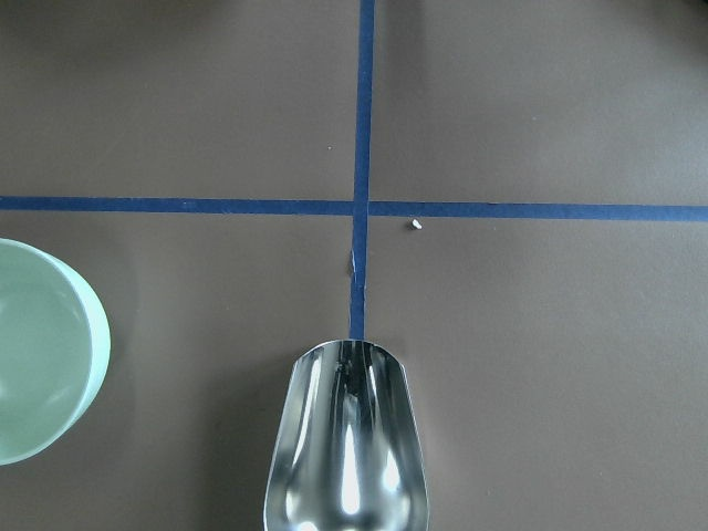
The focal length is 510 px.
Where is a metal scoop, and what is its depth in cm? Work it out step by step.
Pixel: (347, 459)
Endpoints: (278, 435), (416, 435)
Apparent span = 416 − 278 = 138 px
Actual span ≈ 8.7 cm
Distance = focal length × actual span ÷ apparent span = 510 × 8.7 ÷ 138 = 32.2 cm
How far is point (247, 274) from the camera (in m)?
0.352
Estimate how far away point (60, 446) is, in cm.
35.3
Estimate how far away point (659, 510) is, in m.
0.326
